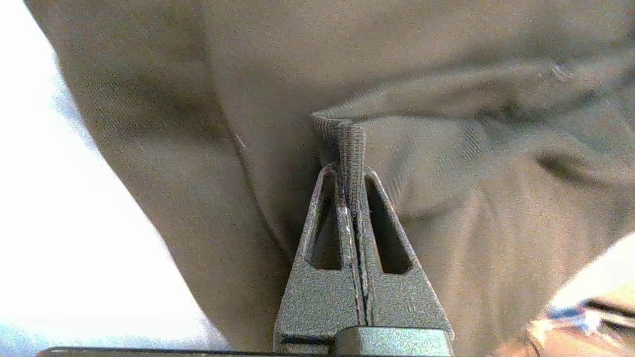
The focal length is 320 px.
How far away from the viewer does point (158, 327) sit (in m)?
0.15

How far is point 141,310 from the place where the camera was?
0.15 metres

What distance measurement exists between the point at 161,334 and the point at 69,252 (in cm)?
5.5

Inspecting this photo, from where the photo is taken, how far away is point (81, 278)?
14.0cm

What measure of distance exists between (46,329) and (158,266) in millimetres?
48

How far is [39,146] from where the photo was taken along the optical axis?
0.436 ft

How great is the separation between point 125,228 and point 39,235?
3.0 cm

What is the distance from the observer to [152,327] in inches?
5.96

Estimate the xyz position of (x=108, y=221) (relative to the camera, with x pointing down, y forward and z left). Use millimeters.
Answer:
(20, 144, 91)

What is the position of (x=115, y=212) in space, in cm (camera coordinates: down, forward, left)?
(1.6, 14.5, 8.9)

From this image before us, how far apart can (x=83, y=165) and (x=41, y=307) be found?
0.201 feet

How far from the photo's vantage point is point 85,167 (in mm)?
139

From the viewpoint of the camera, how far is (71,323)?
0.455ft

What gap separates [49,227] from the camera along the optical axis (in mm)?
135

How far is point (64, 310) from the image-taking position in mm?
138

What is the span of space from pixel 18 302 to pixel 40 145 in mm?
64

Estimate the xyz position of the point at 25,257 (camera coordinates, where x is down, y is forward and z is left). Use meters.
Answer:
(0.033, 0.132, 0.117)
